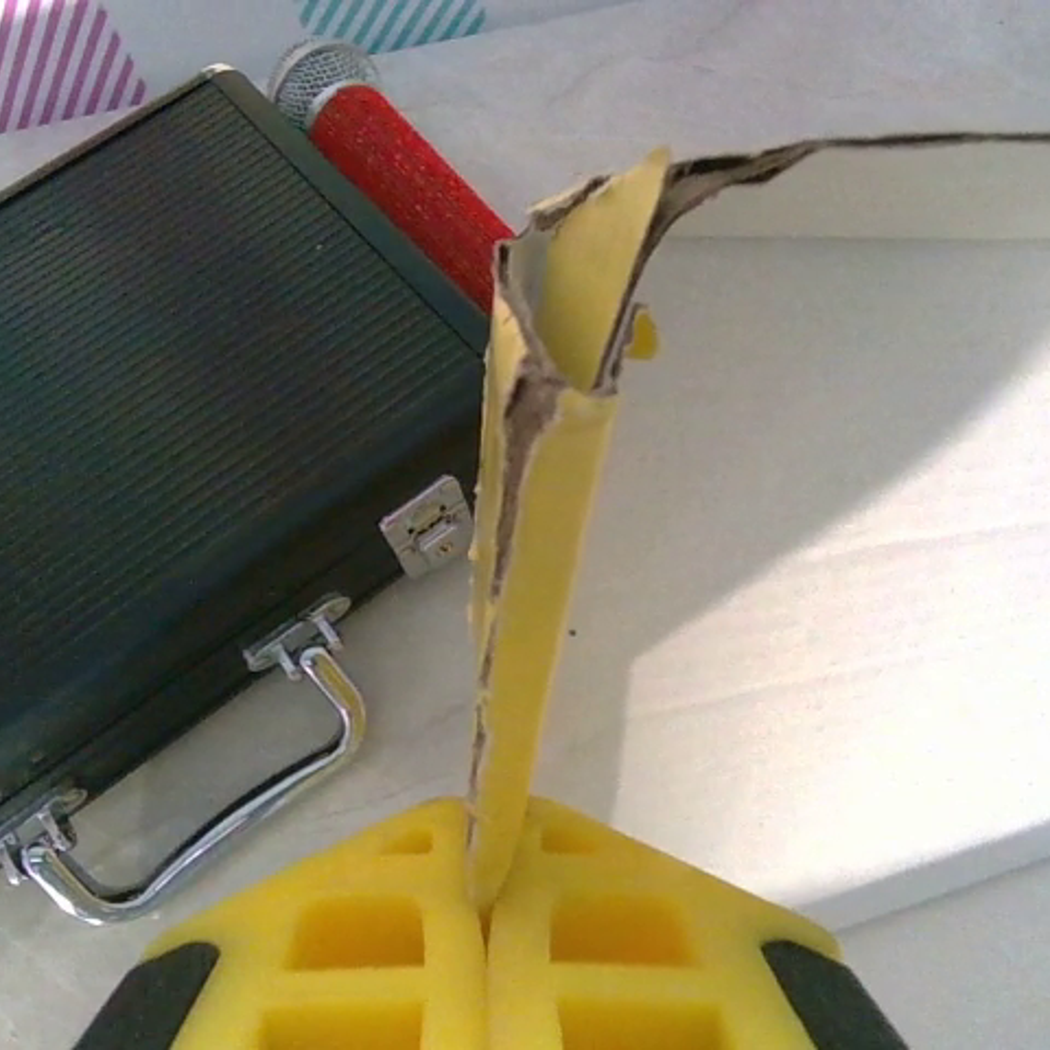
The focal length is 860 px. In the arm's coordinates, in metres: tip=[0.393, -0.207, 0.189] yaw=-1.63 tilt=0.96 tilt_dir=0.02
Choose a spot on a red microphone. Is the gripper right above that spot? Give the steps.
Red microphone: at (322, 88)
Spot straight below the gripper: (489, 852)
Gap right in the picture: about -0.077 m
Gap up in the picture: about 0.307 m
Picture right, in the arm's axes = (cos(yaw), sin(yaw)) = (cos(-1.63), sin(-1.63)) = (-0.059, -0.998)
Picture up, in the arm's axes = (-sin(yaw), cos(yaw)) = (0.998, -0.059)
Move = gap right * picture right + gap up * picture up = -0.077 * (-0.059, -0.998) + 0.307 * (0.998, -0.059) = (0.311, 0.059) m
Goal = tip + move = (0.393, -0.207) + (0.311, 0.059) = (0.704, -0.148) m
Length of the move = sqrt(0.311^2 + 0.059^2) = 0.317 m
Lined up (within 0.02 m)? 0.317 >= 0.02, so no
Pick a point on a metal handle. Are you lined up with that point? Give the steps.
Metal handle: at (44, 862)
Spot straight below the gripper: (489, 852)
Gap right in the picture: about -0.143 m
Gap up in the picture: about 0.020 m
Picture right, in the arm's axes = (cos(yaw), sin(yaw)) = (cos(-1.63), sin(-1.63)) = (-0.059, -0.998)
Picture up, in the arm's axes = (-sin(yaw), cos(yaw)) = (0.998, -0.059)
Move = gap right * picture right + gap up * picture up = -0.143 * (-0.059, -0.998) + 0.020 * (0.998, -0.059) = (0.028, 0.142) m
Goal = tip + move = (0.393, -0.207) + (0.028, 0.142) = (0.421, -0.065) m
Length of the move = sqrt(0.028^2 + 0.142^2) = 0.145 m
Lined up (within 0.02 m)? 0.145 >= 0.02, so no
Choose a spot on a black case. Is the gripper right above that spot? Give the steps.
Black case: at (117, 421)
Spot straight below the gripper: (489, 852)
Gap right in the picture: about -0.122 m
Gap up in the picture: about 0.138 m
Picture right, in the arm's axes = (cos(yaw), sin(yaw)) = (cos(-1.63), sin(-1.63)) = (-0.059, -0.998)
Picture up, in the arm's axes = (-sin(yaw), cos(yaw)) = (0.998, -0.059)
Move = gap right * picture right + gap up * picture up = -0.122 * (-0.059, -0.998) + 0.138 * (0.998, -0.059) = (0.145, 0.114) m
Goal = tip + move = (0.393, -0.207) + (0.145, 0.114) = (0.538, -0.093) m
Length of the move = sqrt(0.145^2 + 0.114^2) = 0.184 m
Lined up (within 0.02 m)? 0.184 >= 0.02, so no
